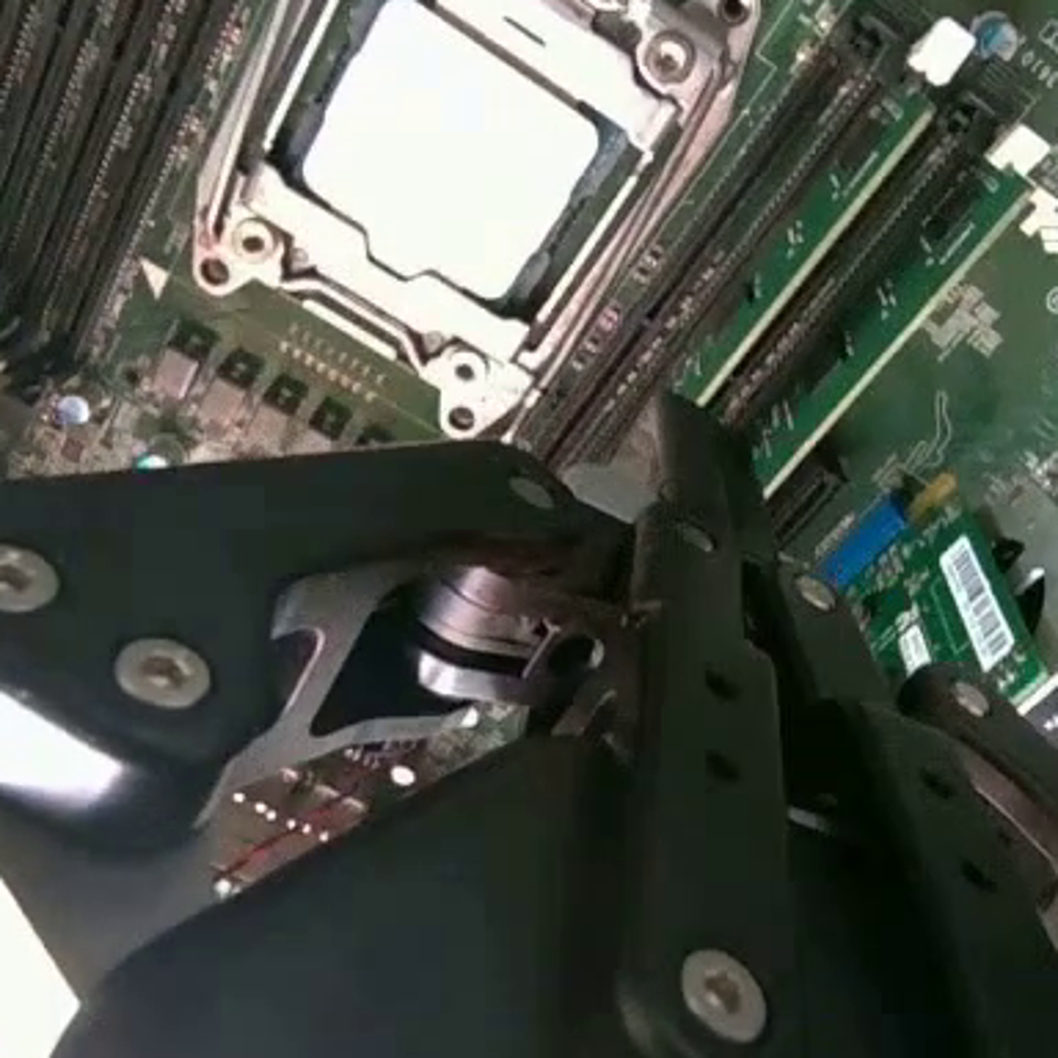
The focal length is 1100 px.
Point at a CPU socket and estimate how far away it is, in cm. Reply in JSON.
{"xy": [467, 122], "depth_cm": 19.1}
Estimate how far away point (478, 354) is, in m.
0.21
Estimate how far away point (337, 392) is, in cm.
22.6
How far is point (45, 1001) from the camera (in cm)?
6.7
